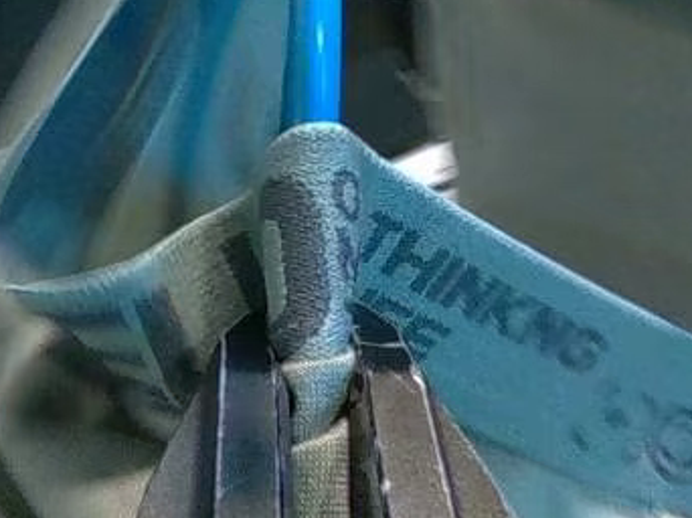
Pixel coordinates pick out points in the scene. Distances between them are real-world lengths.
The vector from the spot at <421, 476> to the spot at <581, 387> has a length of 6.0 cm.
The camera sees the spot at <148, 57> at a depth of 12.9 cm.
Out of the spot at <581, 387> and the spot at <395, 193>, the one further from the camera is the spot at <581, 387>.
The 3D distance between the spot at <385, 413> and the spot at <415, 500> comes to 1.0 cm.
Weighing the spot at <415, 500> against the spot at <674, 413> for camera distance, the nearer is the spot at <415, 500>.
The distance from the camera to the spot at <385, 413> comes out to 8.2 cm.
